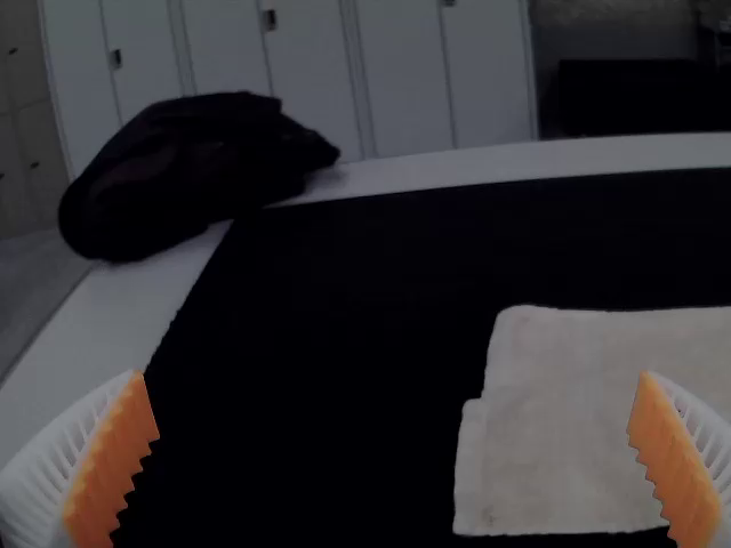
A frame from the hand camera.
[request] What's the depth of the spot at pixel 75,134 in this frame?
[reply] 3.33 meters
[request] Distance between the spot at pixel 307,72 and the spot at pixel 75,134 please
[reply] 1.54 meters
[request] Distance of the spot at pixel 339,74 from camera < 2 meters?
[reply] no
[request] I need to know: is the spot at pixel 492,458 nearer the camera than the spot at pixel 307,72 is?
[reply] yes
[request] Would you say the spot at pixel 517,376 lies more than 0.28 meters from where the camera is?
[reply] yes
